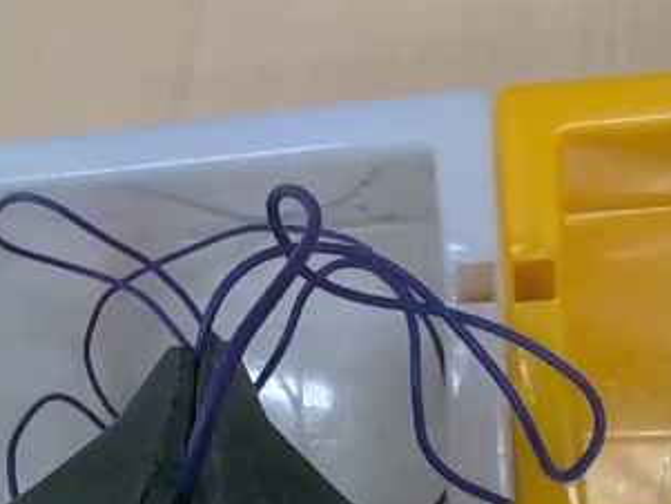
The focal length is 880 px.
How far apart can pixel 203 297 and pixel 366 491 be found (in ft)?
0.218

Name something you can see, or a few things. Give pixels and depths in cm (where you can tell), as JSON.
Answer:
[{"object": "purple wire", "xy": [293, 259]}, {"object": "white bin", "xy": [186, 143], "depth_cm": 17.6}]

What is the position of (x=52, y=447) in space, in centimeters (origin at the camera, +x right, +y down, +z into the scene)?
(-7.0, 4.8, 21.2)

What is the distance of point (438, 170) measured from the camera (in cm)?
16.4

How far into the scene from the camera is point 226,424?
10.3 centimetres

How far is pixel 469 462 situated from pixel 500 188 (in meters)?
0.048

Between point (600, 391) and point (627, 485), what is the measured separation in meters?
0.023

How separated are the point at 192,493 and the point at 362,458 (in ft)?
0.494

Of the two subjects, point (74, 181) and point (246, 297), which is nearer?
point (74, 181)

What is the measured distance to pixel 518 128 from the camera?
16.0 centimetres

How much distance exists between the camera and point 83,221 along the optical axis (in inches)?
8.08

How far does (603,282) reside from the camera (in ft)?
0.747

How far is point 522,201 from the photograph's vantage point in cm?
15.8

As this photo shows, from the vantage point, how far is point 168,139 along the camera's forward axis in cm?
17.7

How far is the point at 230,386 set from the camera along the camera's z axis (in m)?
0.118

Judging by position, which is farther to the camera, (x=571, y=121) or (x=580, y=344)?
(x=580, y=344)

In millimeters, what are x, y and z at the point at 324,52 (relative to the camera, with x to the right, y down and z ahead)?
(-4, -57, 252)

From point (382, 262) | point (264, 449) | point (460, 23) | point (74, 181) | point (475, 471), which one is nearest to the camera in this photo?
point (264, 449)
